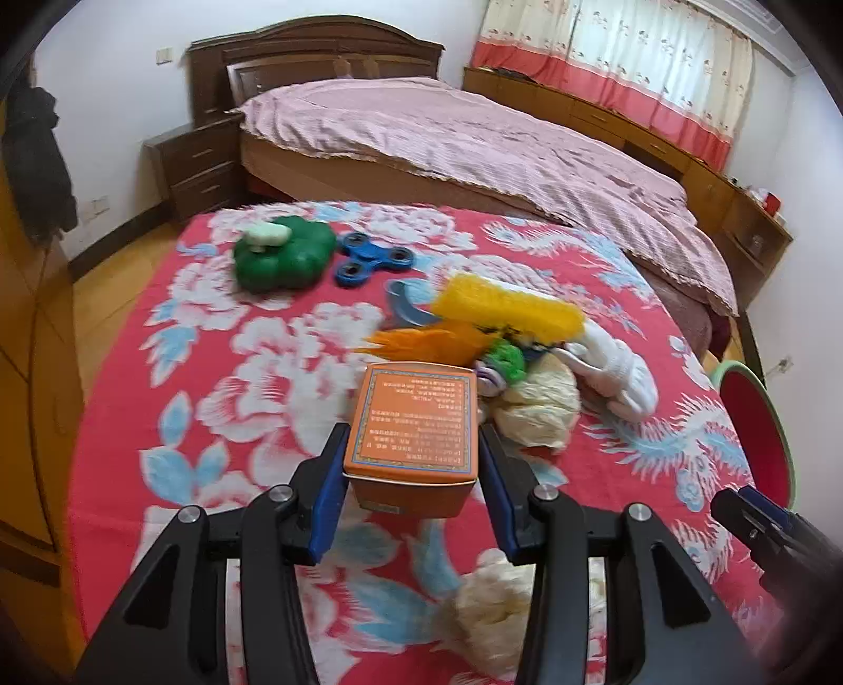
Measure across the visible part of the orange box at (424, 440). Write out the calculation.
Real size ≈ 4.3 cm
Endpoints: (349, 433), (477, 446)
Size in the image = √((477 - 349)² + (446 - 433)²) = 129 px
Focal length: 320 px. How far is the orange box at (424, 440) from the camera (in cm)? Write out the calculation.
Depth = focal length · real size / size in the image = 320 · 4.3 / 129 = 10.7 cm
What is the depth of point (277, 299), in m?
0.233
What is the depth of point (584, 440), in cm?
18.5
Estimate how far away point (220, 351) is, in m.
0.195
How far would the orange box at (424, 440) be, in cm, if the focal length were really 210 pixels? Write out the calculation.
Depth = focal length · real size / size in the image = 210 · 4.3 / 129 = 7.0 cm
